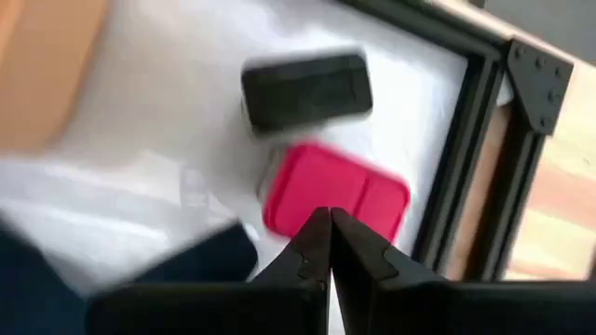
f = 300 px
**Not the length, the width: how wide is the flat dark tin at [306, 88]?**
Probably around 3.1 cm.

**What size is the flat dark tin at [306, 88] along its longest edge?**
I make the flat dark tin at [306, 88] about 5.9 cm.

**Report the depth value at the red boxy tin at [335, 191].**
It's about 14.4 cm away.

